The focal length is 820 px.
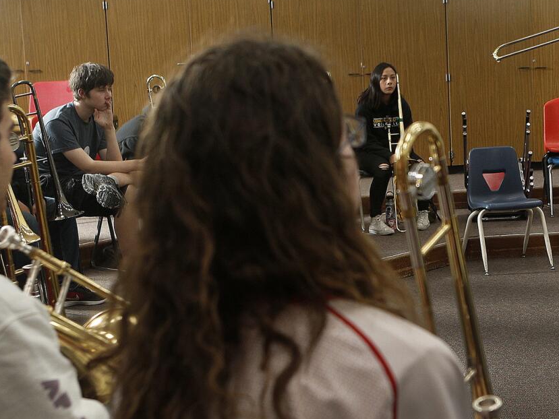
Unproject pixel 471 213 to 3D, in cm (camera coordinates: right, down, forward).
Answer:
(120, 2, 506)

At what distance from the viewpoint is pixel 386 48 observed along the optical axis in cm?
789

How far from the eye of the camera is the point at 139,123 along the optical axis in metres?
5.16

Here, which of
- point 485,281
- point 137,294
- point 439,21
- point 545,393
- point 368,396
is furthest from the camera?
point 439,21

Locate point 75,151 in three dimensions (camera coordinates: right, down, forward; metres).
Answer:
(-1.03, -0.29, 4.27)

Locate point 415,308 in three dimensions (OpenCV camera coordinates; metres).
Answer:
(0.13, 0.10, 0.81)

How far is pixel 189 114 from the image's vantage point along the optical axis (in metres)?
0.73

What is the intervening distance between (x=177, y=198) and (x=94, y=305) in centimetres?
381

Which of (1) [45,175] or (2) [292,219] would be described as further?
(1) [45,175]

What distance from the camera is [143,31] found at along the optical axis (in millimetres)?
7896

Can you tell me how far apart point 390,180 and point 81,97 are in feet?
9.87

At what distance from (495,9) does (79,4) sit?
13.0 ft

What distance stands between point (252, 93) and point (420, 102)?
24.2ft

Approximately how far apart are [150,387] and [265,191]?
0.67 ft

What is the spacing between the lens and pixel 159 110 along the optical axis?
2.58ft

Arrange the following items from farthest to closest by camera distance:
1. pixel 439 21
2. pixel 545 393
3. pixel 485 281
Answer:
1. pixel 439 21
2. pixel 485 281
3. pixel 545 393

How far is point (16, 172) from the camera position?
4.18 metres

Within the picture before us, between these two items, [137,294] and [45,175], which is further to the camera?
[45,175]

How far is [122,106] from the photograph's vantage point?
26.1ft

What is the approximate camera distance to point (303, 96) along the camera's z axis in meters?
0.72

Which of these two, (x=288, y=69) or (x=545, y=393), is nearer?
(x=288, y=69)

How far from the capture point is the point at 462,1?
783cm

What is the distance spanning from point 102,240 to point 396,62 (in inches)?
142
